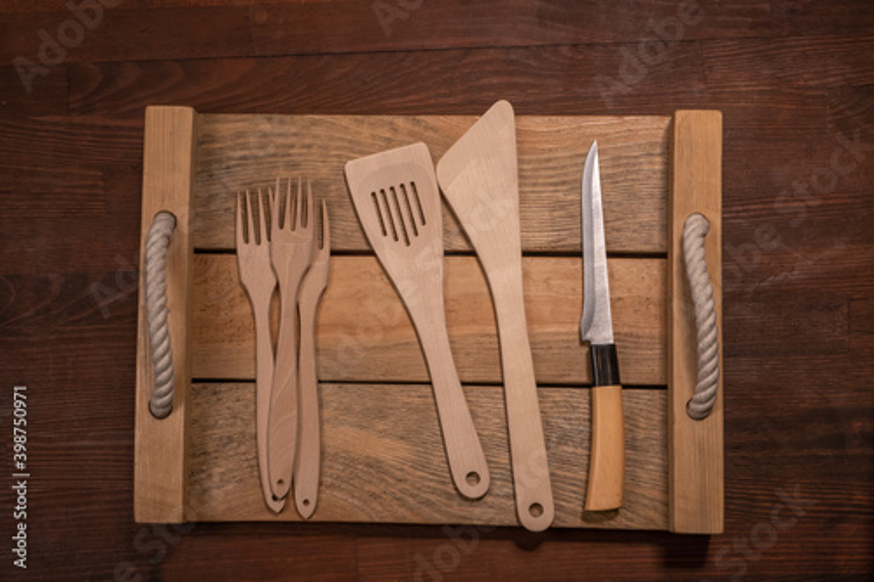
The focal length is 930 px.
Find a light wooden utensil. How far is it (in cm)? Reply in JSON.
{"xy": [500, 259], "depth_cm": 66.5}
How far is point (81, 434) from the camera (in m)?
0.71
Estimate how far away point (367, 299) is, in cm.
67.1
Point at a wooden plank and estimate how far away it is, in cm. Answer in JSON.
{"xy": [413, 457], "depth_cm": 66.3}
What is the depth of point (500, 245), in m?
0.67
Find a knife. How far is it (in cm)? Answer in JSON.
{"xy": [602, 352], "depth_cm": 64.9}
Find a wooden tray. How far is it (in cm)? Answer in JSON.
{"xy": [387, 343], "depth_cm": 66.9}
